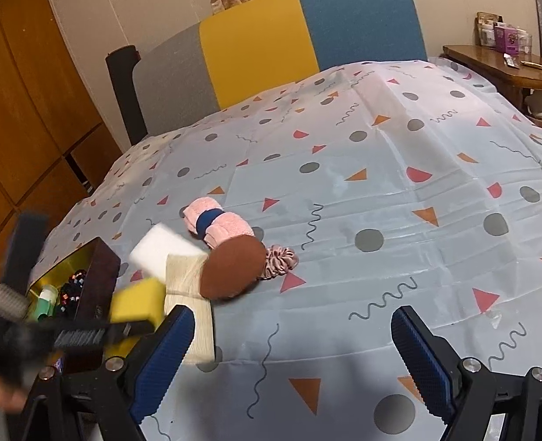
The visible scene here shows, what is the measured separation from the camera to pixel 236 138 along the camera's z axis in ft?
1.955

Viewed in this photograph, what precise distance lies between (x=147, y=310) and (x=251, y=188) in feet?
0.781

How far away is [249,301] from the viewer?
0.259 m

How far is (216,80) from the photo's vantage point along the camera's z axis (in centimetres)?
87.6

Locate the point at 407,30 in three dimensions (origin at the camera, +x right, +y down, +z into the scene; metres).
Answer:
(0.428, -0.633, 0.633)

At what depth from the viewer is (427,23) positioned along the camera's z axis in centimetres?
78.6

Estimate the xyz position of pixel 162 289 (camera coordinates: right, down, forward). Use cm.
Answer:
(-11.5, 7.1, 25.9)

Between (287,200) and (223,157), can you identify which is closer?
(287,200)

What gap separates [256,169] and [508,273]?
0.391 m

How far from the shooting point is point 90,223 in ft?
1.888

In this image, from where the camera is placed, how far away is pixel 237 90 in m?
0.882

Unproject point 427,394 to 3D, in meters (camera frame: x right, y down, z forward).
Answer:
(0.051, 0.057, 0.064)

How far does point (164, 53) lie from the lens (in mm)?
873

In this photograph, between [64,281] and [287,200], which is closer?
[287,200]

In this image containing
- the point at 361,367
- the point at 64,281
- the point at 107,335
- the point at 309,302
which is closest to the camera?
the point at 107,335

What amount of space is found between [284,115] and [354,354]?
21.83 inches

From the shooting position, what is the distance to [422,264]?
22.2 centimetres

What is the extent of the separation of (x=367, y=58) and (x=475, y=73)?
0.352 metres

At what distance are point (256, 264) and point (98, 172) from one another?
145.0cm

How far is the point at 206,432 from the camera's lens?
16.9cm

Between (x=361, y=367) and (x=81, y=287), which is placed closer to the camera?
(x=361, y=367)

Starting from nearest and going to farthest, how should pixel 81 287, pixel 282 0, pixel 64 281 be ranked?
pixel 81 287 < pixel 64 281 < pixel 282 0

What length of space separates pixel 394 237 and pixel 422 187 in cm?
8.5
